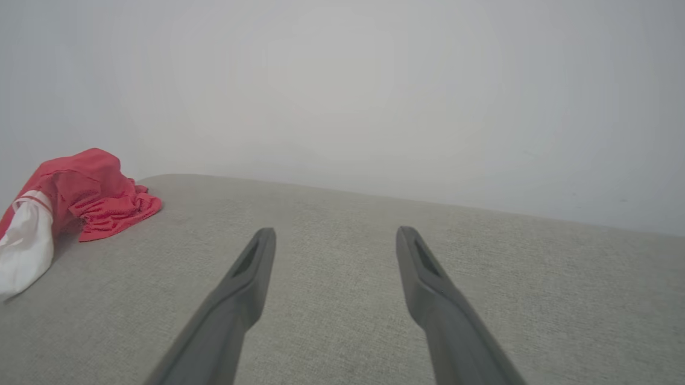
Question: Compute the norm of the vector from the spot at (523,294) to the spot at (257,49).
[A] 0.10 meters
[B] 0.31 meters
[C] 0.18 meters
[D] 0.54 meters
Answer: [D]

Question: farther from camera: the spot at (487,44) or the spot at (178,78)?
[A] the spot at (487,44)
[B] the spot at (178,78)
Answer: [B]

Question: Between the spot at (262,275) and the spot at (257,49), which is at greater depth?
[A] the spot at (262,275)
[B] the spot at (257,49)
Answer: [B]

Question: How far into the scene is the spot at (231,62), counting from the camera?
[A] 0.57 meters
[B] 0.89 meters
Answer: [A]

Question: So how far away from us is the spot at (523,294) in this picture?
[A] 1.17 meters
[B] 0.71 meters
[C] 0.43 meters
[D] 0.26 meters
Answer: [D]

Question: Can you estimate how far the spot at (231,62) is from the spot at (487,44)?
[A] 0.75 meters
[B] 0.45 meters
Answer: [B]

